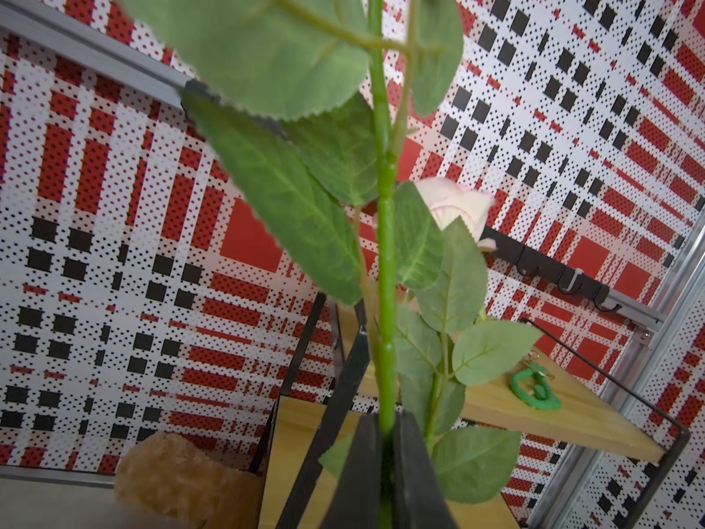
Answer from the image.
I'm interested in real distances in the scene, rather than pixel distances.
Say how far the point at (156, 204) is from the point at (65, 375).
Approximately 24 centimetres

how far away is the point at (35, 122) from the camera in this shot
Approximately 32 centimetres

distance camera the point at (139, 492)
Approximately 31 centimetres

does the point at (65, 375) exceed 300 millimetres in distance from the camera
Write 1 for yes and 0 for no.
1

